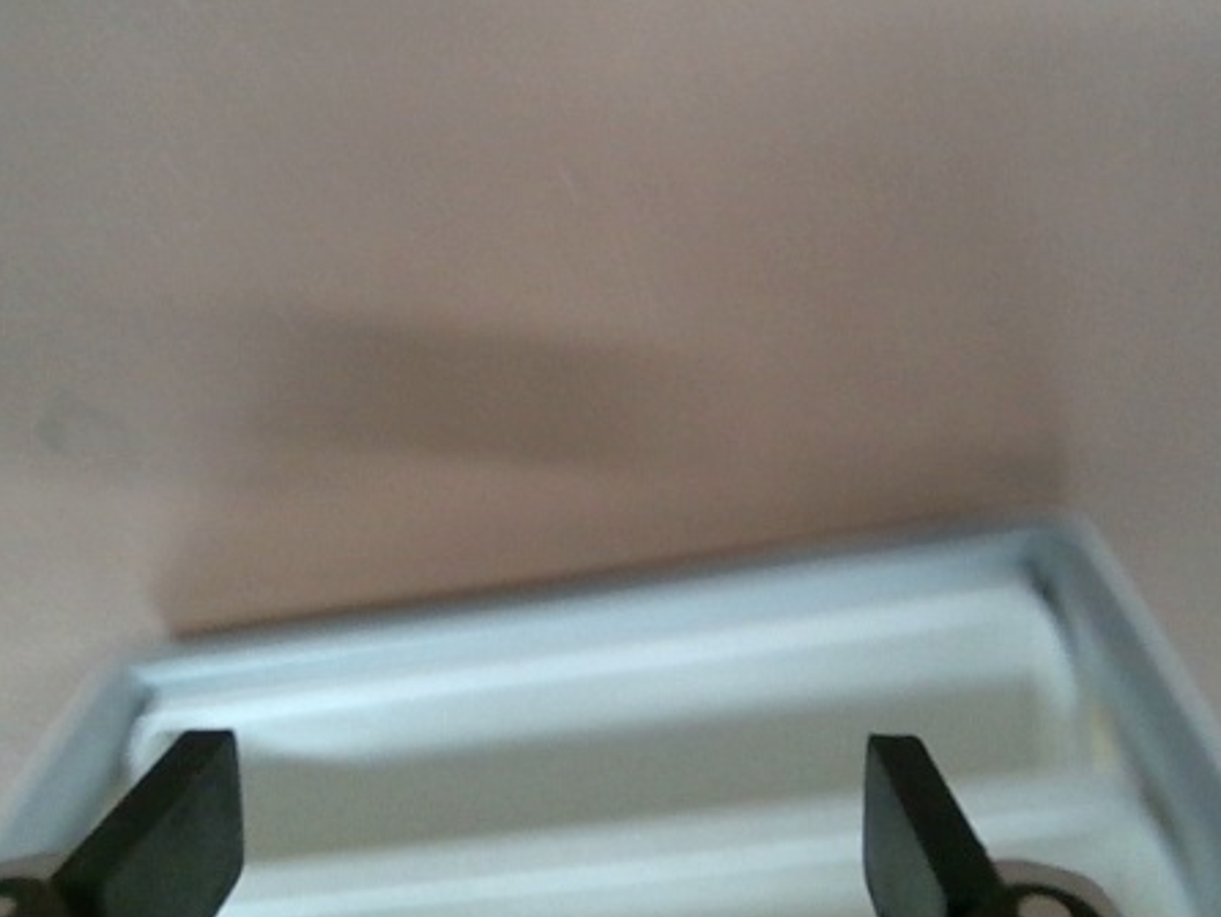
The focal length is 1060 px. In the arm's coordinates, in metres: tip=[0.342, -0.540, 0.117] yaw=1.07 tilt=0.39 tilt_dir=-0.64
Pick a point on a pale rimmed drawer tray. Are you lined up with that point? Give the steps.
Pale rimmed drawer tray: at (611, 641)
Going straight down, the gripper lands at: (602, 410)
Offset right in the image ~ 0.001 m
Offset up in the image ~ -0.063 m
Image right, in the arm's axes = (cos(yaw), sin(yaw)) = (cos(1.07), sin(1.07)) = (0.480, 0.877)
Image up, in the arm's axes = (-sin(yaw), cos(yaw)) = (-0.877, 0.480)
Move = offset right * image right + offset up * image up = 0.001 * (0.480, 0.877) + (-0.063) * (-0.877, 0.480) = (0.056, -0.029) m
Goal = tip + move = (0.342, -0.540) + (0.056, -0.029) = (0.398, -0.569) m
Length of the move = sqrt(0.056**2 + (-0.029)**2) = 0.063 m
Lined up (within 0.02 m)? 0.063 >= 0.02, so no
